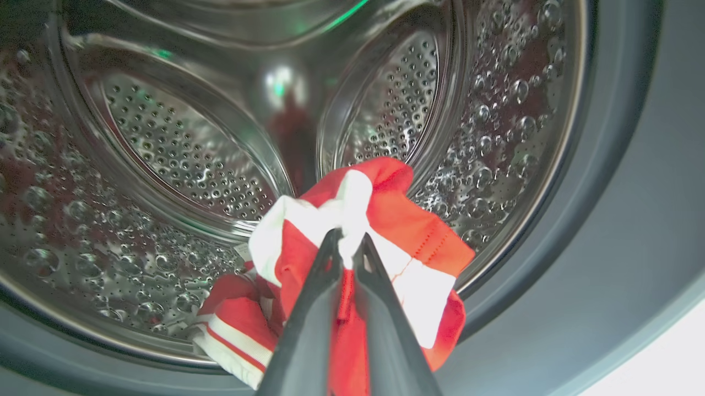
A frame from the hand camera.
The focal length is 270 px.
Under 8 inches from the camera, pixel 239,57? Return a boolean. false
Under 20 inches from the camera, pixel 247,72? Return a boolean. true
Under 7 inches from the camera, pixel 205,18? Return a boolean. false
